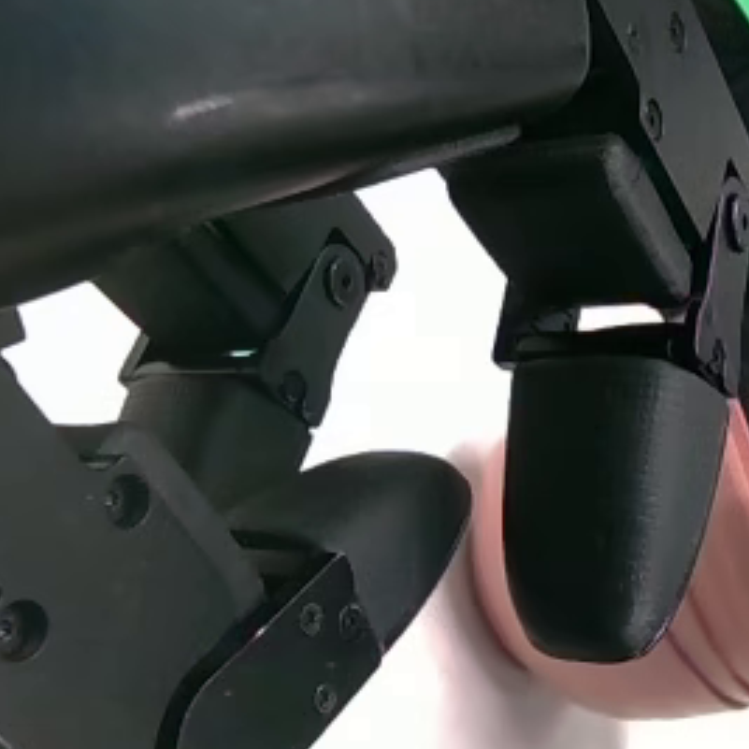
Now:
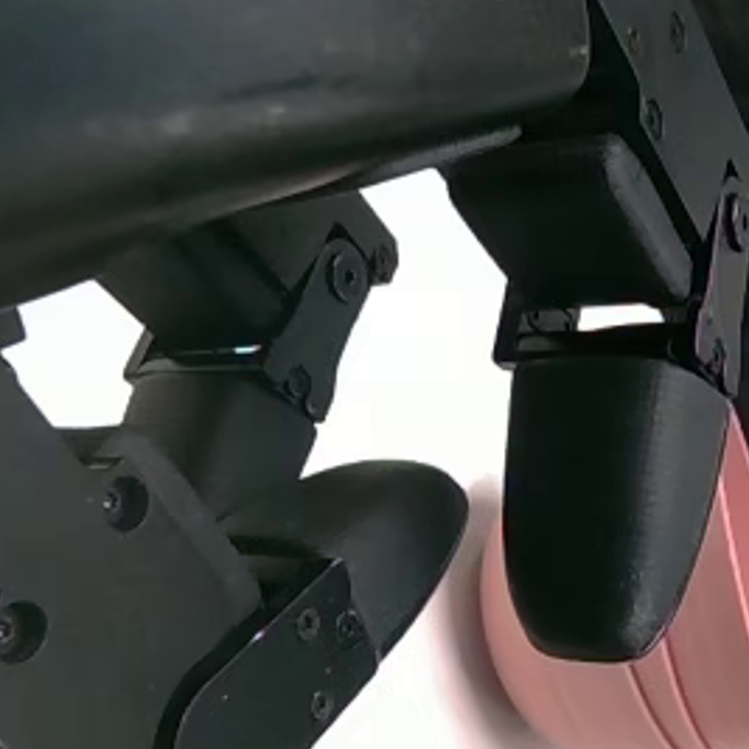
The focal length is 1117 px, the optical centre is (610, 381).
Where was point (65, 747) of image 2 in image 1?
on the gripper
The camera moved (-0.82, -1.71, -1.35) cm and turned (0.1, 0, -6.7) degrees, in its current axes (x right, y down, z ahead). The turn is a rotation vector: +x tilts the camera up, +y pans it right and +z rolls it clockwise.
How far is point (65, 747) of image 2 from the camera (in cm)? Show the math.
Match in image 1: it moves with the camera, so can't triangulate
Estimated depth ~ 8.3 cm
